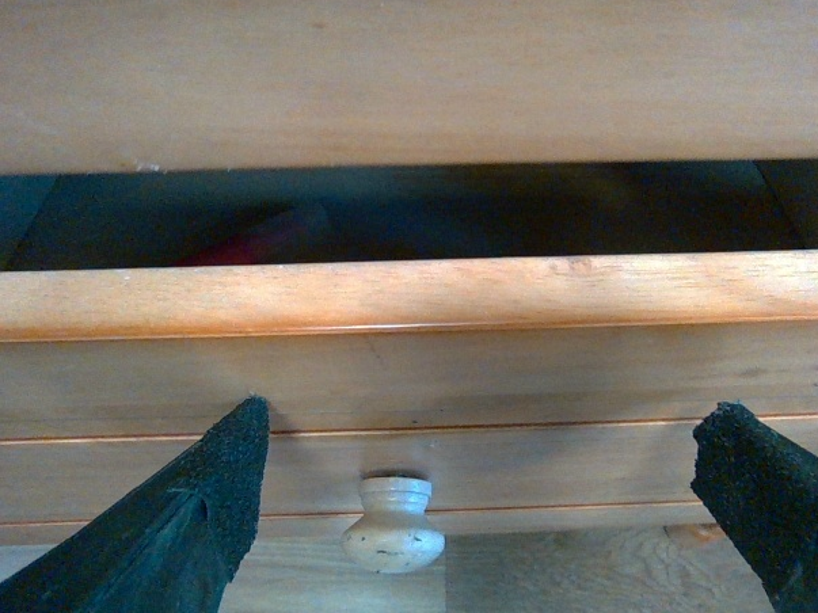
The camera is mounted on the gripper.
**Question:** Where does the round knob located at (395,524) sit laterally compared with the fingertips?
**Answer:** Maybe 17 mm to the left.

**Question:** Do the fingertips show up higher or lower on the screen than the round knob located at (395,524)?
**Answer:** The fingertips are higher in the picture.

